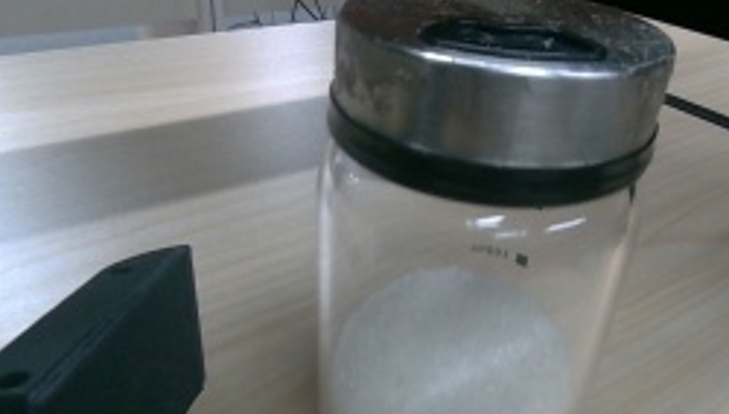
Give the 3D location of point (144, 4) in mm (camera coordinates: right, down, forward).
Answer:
(-474, -440, 1423)

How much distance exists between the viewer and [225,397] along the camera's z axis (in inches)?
7.21

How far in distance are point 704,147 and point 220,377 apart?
0.32 m

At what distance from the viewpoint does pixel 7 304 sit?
0.708 feet

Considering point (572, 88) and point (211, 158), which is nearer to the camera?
point (572, 88)

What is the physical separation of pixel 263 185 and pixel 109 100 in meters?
0.14

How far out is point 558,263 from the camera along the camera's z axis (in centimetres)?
11.6

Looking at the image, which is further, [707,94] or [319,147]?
[707,94]

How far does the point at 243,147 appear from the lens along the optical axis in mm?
331

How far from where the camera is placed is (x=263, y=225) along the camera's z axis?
0.868ft

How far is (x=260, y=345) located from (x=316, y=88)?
9.46 inches

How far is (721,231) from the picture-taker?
0.918ft

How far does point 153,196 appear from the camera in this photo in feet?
0.93

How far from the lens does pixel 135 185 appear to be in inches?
11.42

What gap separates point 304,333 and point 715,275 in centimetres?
16.9

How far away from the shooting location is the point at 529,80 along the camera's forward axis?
0.327ft

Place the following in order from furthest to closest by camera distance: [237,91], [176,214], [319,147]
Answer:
1. [237,91]
2. [319,147]
3. [176,214]

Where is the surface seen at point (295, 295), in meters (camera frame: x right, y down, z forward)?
(-0.024, 0.031, 0.226)

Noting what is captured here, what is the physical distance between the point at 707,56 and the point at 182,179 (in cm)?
48.3

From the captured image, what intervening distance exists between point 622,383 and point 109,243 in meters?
0.19

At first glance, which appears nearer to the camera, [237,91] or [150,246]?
[150,246]

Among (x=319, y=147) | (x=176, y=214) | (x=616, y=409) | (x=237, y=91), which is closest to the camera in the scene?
(x=616, y=409)

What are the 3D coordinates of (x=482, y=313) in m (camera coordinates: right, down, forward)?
(0.023, 0.020, 0.120)
